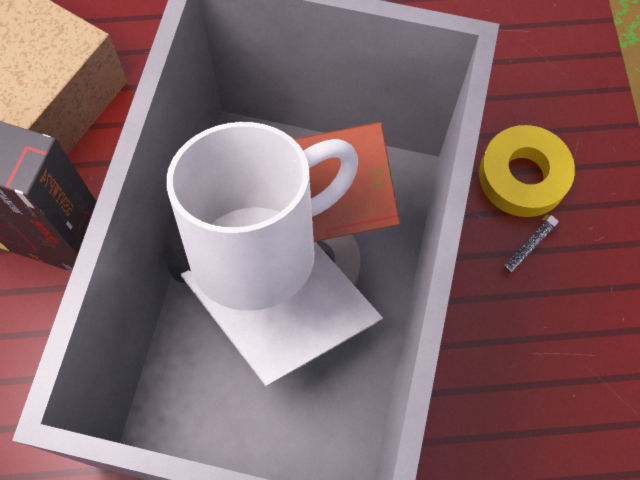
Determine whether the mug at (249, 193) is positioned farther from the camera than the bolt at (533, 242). Nope
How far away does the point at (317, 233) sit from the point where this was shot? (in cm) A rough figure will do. 51 cm
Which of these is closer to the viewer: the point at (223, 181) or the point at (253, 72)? The point at (223, 181)
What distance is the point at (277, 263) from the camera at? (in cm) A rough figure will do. 43 cm
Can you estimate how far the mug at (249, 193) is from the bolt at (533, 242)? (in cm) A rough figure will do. 24 cm
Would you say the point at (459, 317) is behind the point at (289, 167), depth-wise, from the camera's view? Yep
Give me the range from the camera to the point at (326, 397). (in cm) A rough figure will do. 58 cm
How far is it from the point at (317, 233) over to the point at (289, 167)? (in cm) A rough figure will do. 7 cm
